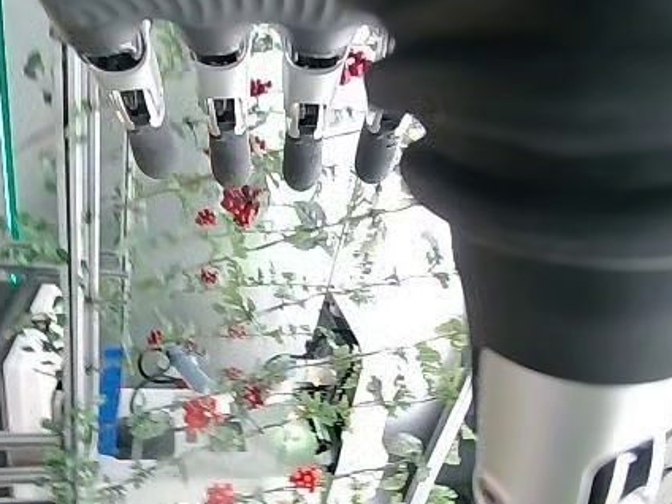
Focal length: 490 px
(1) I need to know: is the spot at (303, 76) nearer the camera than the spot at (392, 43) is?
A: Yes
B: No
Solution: B: No
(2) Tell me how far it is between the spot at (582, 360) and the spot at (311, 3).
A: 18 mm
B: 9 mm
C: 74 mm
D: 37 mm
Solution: C: 74 mm
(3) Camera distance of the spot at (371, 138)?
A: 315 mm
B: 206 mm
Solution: B: 206 mm
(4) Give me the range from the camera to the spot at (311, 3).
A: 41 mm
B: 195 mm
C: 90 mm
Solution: C: 90 mm
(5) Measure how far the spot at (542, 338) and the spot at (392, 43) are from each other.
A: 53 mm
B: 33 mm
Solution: A: 53 mm
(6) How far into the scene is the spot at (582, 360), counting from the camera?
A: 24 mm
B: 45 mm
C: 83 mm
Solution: C: 83 mm
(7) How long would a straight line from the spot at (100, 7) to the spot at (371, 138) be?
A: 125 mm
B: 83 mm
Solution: A: 125 mm
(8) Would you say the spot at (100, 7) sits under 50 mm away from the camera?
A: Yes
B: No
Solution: B: No
